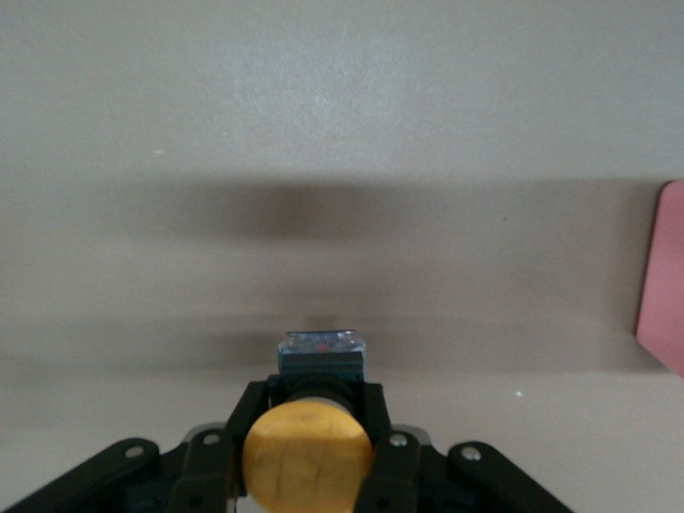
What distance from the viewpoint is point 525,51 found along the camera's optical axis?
19.7 cm

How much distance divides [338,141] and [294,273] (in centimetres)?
7.0

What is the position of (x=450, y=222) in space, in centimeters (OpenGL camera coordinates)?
(5.5, 1.8, -21.4)

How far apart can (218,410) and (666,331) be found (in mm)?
244

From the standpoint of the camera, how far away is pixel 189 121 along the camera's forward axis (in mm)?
196

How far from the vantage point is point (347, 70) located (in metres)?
0.194

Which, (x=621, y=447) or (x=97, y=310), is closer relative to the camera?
(x=97, y=310)

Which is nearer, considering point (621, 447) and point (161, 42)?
point (161, 42)

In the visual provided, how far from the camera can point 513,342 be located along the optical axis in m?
0.232

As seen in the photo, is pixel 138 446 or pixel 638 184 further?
pixel 638 184

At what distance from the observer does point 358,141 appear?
0.664 ft

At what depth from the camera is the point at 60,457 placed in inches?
9.21

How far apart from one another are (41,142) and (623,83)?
0.284 m

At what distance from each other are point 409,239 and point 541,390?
0.400ft

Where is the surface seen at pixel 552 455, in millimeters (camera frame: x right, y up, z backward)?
(127, -122, -252)

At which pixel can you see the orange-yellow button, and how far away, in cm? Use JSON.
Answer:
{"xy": [309, 455], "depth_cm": 11.3}

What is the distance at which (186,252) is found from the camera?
0.690ft

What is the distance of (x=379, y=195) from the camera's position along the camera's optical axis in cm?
20.9
